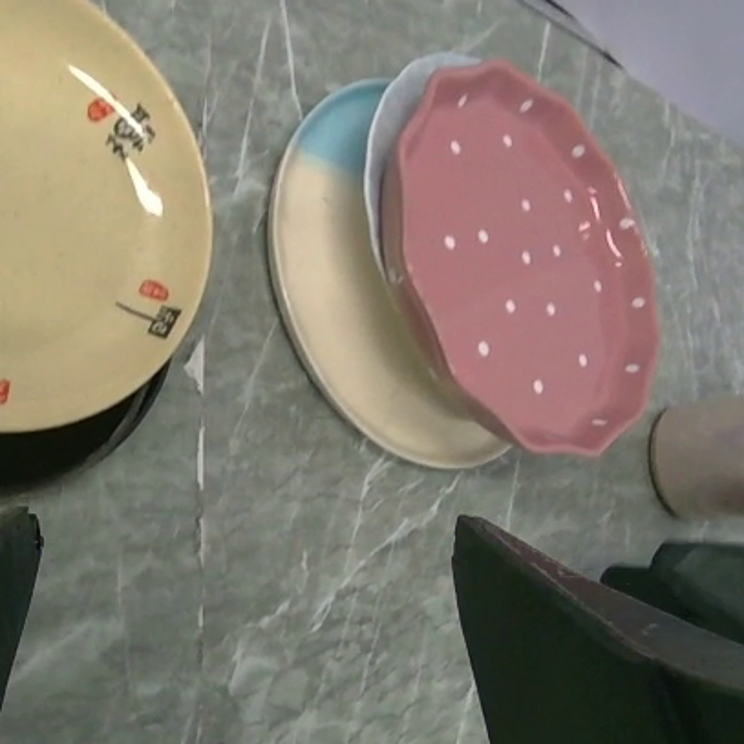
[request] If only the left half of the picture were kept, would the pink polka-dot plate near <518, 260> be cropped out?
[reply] Yes
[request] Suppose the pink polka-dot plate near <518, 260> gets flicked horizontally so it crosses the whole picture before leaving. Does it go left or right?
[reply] Left
